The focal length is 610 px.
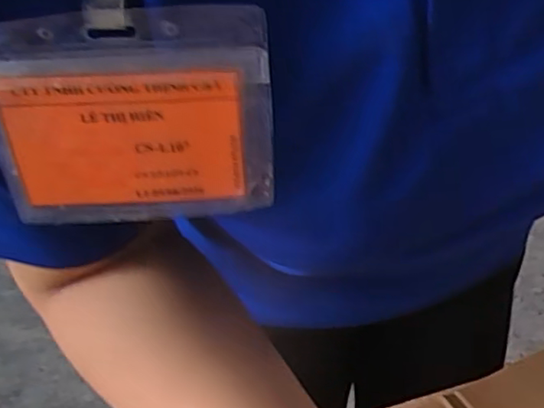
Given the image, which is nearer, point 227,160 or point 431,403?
point 227,160

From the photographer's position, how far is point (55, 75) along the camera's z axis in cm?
21.1

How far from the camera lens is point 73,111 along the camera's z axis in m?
0.217

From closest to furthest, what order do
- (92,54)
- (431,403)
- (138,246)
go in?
(92,54) < (138,246) < (431,403)

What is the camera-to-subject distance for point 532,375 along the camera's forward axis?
0.512m

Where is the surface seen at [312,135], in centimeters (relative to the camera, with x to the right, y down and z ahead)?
(1.5, -2.6, 23.0)

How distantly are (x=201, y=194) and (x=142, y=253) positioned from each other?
110 mm

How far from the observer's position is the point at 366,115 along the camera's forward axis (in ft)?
0.756

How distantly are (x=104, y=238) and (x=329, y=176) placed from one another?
14.7cm

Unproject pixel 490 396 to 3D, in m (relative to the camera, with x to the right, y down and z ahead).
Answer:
(0.180, 0.159, 0.500)

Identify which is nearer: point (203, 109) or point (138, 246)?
point (203, 109)

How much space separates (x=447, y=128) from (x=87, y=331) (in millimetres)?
208

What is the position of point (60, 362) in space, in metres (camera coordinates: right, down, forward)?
(-0.628, 0.469, 1.820)

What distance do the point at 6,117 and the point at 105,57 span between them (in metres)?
0.043

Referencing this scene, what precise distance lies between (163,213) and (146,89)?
5.5cm

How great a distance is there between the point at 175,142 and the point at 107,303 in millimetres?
125

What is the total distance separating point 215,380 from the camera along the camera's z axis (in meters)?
0.288

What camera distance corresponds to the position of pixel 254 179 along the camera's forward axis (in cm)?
23.8

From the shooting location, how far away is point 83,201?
0.238 meters

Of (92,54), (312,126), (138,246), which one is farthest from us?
(138,246)

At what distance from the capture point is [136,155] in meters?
0.228

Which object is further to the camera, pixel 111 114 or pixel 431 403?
pixel 431 403

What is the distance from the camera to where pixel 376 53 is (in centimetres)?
21.8
